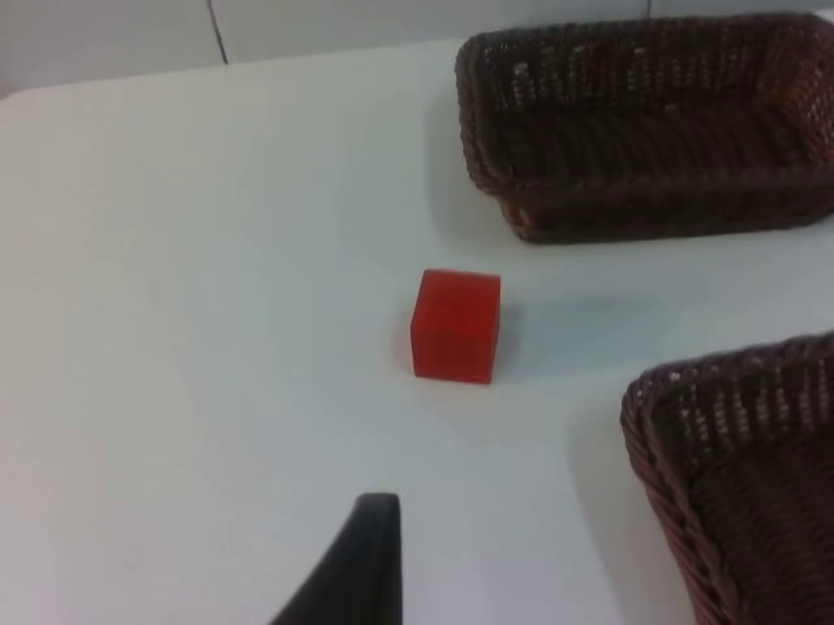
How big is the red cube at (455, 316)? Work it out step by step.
Real span ≈ 6.8 cm
Endpoints: (448, 381), (461, 271)
Span in pixels = sqrt((461 - 448)^2 + (381 - 271)^2) = 111 px
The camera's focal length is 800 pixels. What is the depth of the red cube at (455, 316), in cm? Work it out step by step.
Depth = focal length * real span / span in pixels = 800 * 6.8 / 111 = 49.0 cm
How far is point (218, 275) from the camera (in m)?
0.569
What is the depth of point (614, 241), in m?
0.566
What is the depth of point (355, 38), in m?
0.742
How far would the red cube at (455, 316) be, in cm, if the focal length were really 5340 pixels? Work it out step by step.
Depth = focal length * real span / span in pixels = 5340 * 6.8 / 111 = 327.1 cm
